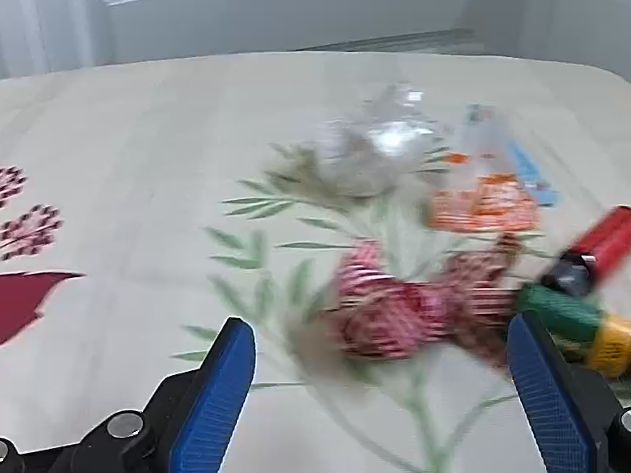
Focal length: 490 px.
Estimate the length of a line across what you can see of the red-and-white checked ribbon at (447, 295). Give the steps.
True size ≈ 6.7 cm
Edge pixels: (336, 289), (513, 300)
Apparent size = √((513 - 336)² + (300 - 289)²) = 177 px
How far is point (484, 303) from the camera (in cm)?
18.1
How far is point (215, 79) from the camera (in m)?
0.358
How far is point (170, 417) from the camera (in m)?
0.080
